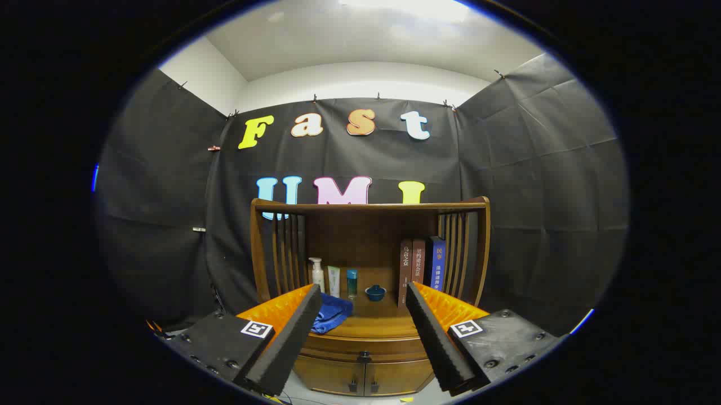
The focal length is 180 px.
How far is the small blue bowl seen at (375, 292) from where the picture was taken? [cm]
55.5

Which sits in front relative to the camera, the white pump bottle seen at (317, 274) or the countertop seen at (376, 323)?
countertop

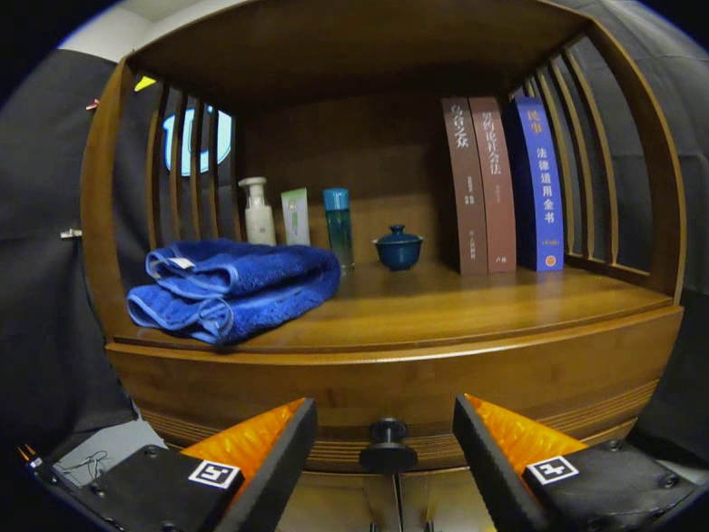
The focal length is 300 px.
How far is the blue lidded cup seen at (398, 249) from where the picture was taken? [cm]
39.6

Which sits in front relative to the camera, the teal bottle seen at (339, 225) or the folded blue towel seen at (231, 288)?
folded blue towel

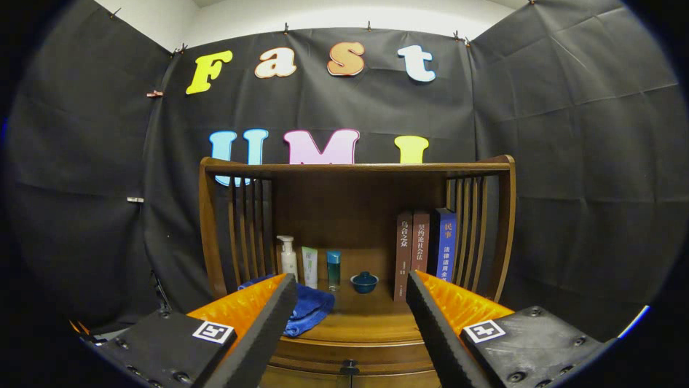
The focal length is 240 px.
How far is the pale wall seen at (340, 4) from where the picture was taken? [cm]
107.7

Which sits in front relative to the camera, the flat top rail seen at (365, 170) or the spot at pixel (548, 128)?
flat top rail seen at (365, 170)

